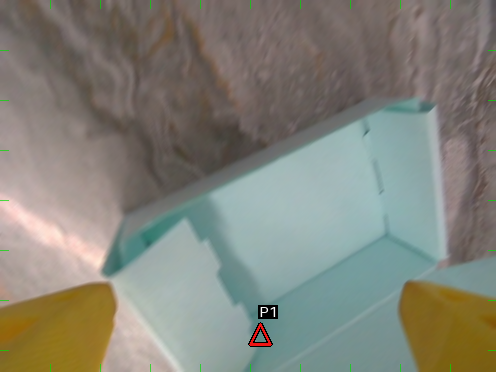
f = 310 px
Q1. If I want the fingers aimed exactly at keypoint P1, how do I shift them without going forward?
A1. Right: 0 centimetres, then down: 9 centimetres

